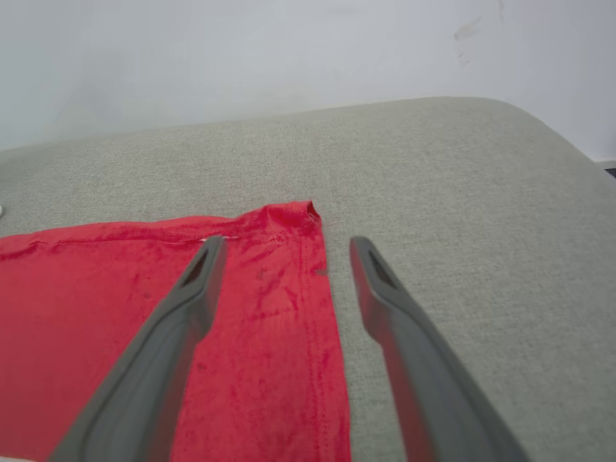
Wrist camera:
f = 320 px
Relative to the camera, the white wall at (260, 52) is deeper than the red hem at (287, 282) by 302 mm.
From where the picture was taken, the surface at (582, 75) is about 573 mm away.
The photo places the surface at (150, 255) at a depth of 209 mm.
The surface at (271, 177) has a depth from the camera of 273 mm.
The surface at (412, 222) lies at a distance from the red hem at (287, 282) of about 103 mm.
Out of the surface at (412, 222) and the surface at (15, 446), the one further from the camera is the surface at (412, 222).
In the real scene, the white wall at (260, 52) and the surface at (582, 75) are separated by 577 mm, point to point.
